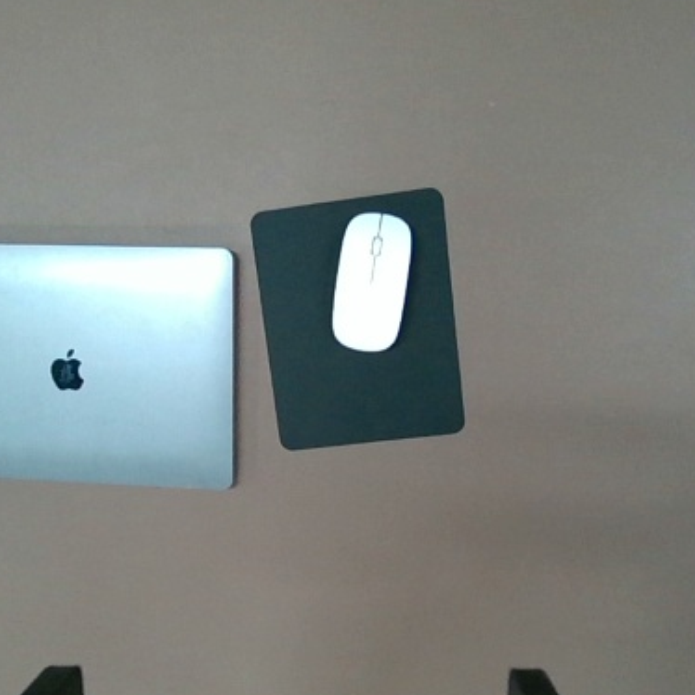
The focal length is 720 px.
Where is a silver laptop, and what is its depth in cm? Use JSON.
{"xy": [64, 361], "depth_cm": 64.2}
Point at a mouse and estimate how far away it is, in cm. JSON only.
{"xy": [378, 240], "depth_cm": 58.9}
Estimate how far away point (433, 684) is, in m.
0.674
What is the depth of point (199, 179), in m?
0.610
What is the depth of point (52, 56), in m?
0.601
